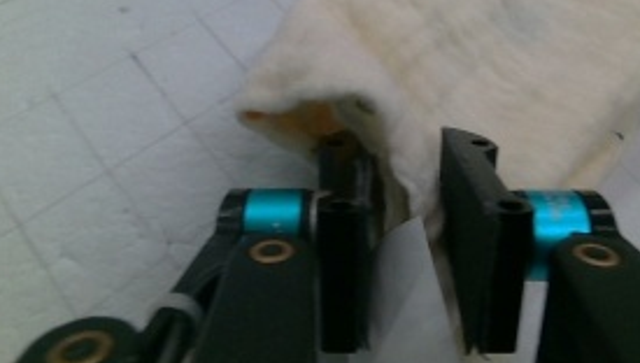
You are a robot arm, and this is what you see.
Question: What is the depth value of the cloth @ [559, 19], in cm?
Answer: ~12.1 centimetres

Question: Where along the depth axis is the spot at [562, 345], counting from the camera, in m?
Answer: ~0.067 metres

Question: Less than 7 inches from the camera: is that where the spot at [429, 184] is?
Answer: Yes

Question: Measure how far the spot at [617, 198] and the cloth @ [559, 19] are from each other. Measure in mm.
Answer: ~47 millimetres

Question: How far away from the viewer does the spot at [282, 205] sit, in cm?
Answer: ~8.0 centimetres

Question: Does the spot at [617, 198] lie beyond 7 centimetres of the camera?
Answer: Yes

